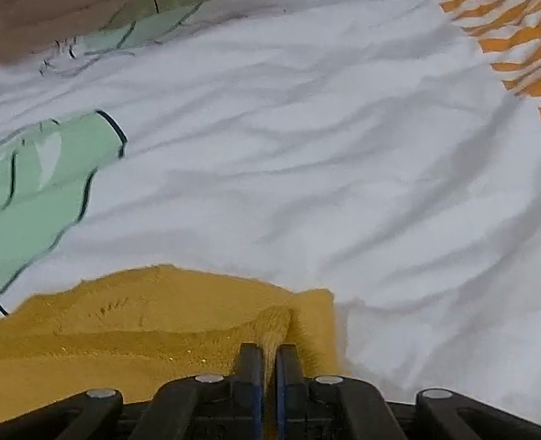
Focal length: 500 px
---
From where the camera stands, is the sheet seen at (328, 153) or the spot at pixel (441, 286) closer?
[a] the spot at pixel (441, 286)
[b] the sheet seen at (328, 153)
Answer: a
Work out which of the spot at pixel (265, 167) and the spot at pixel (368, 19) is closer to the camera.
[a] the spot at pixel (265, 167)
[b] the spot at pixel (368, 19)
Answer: a
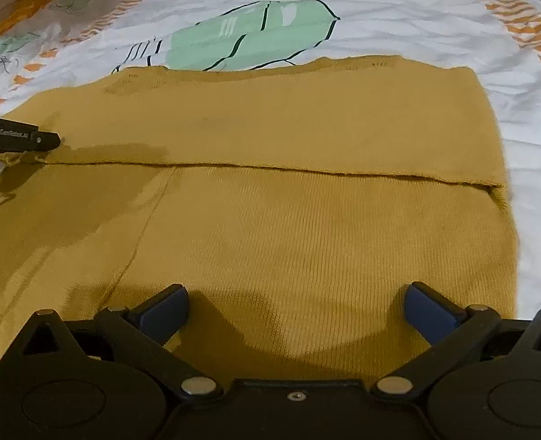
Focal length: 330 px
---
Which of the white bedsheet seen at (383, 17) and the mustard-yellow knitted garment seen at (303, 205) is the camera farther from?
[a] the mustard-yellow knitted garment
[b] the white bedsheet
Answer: b
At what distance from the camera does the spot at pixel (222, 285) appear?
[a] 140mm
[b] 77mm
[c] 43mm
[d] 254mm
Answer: a
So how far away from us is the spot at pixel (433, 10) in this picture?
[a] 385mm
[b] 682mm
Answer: a
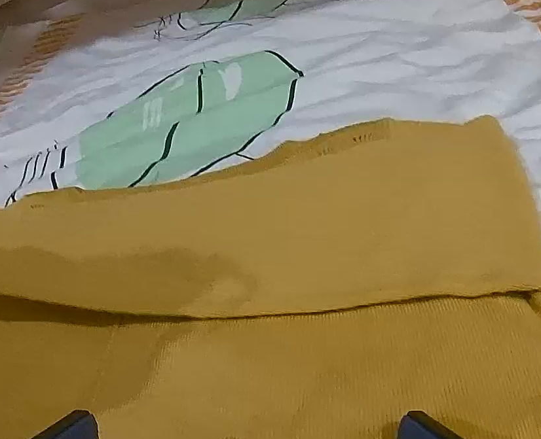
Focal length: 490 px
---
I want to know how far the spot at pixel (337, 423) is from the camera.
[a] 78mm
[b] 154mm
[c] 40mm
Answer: b
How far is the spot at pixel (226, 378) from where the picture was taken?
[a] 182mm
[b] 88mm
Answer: a
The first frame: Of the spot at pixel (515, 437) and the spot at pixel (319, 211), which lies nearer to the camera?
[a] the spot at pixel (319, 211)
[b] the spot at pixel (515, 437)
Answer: b
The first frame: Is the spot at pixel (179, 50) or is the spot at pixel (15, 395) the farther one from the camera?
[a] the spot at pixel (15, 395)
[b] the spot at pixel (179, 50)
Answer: b
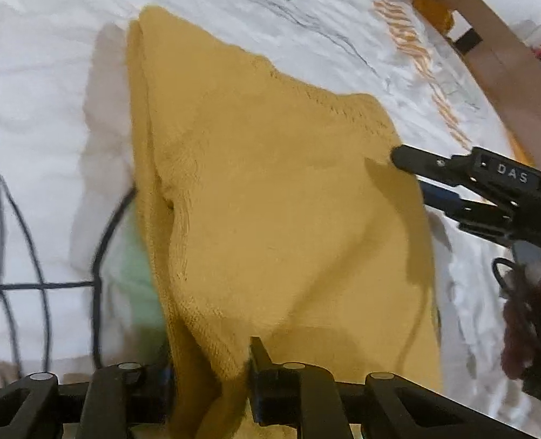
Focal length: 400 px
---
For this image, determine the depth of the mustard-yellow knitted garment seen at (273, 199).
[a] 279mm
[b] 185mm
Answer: b
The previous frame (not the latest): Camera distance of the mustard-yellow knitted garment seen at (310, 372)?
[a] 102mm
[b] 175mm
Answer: b
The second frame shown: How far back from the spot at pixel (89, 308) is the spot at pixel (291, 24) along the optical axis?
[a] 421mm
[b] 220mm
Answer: b
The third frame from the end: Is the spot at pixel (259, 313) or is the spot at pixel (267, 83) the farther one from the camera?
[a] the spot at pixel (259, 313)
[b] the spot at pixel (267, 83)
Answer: b
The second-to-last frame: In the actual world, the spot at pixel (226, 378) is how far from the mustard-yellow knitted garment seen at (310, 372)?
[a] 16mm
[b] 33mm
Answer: b
